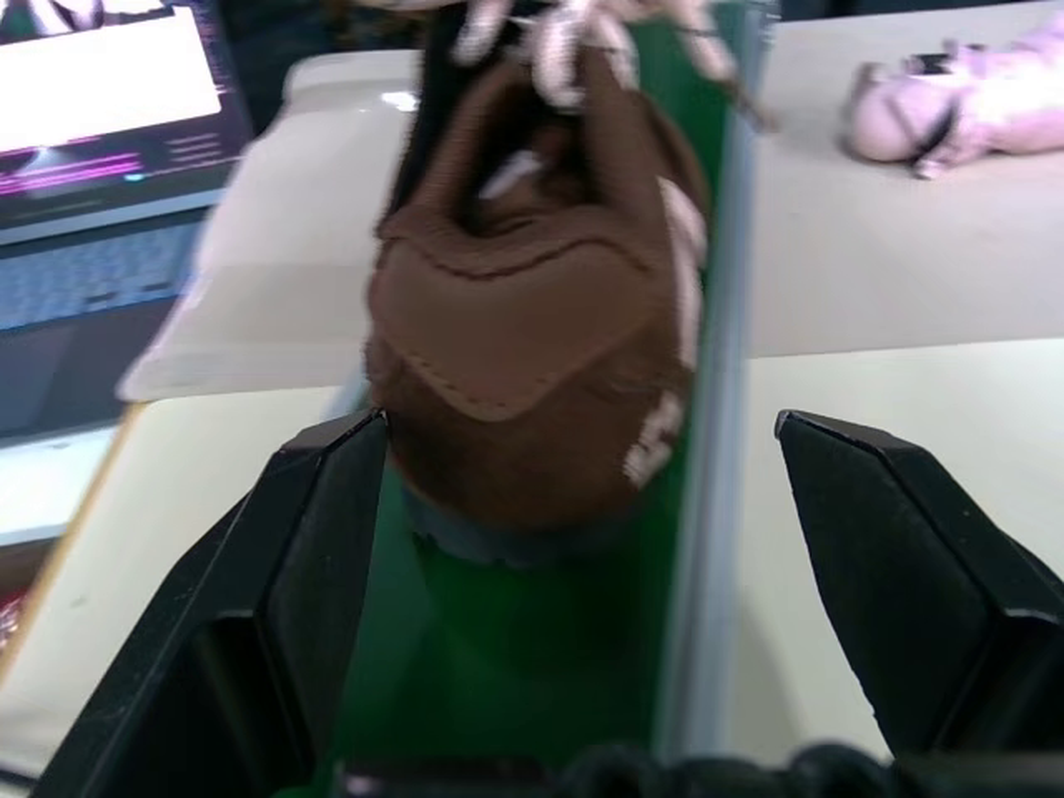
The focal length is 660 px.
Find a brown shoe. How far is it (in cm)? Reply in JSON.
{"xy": [537, 290], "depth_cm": 9.4}
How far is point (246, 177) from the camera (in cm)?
37.0
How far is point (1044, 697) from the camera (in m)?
0.060
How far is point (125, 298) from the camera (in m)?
0.423
